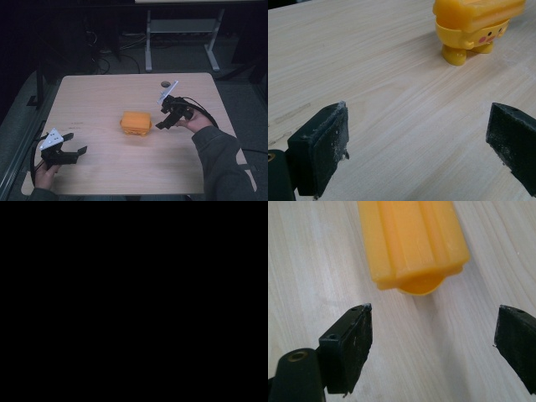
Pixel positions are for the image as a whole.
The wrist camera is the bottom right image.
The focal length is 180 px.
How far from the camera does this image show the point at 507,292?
20.1 centimetres

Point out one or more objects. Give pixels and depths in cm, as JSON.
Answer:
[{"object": "toy", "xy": [412, 245], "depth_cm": 13.3}]

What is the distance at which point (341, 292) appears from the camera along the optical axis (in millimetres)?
220

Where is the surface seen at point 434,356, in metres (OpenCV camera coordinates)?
(0.035, 0.059, 0.193)

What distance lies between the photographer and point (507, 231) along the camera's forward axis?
0.719ft

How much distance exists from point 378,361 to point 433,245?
133 millimetres

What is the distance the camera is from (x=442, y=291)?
0.209 metres

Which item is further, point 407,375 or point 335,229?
point 335,229

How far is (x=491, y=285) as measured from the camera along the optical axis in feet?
0.673

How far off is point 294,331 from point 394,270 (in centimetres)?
15.2

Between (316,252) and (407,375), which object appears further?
(316,252)

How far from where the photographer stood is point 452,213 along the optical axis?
0.453 feet

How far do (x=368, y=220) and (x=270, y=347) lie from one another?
179mm

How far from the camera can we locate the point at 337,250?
234 millimetres

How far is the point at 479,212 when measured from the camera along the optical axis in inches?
9.00

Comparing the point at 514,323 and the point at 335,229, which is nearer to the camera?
the point at 514,323

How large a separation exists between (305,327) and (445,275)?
0.549ft

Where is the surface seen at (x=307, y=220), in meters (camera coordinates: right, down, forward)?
(-0.124, -0.108, 0.249)
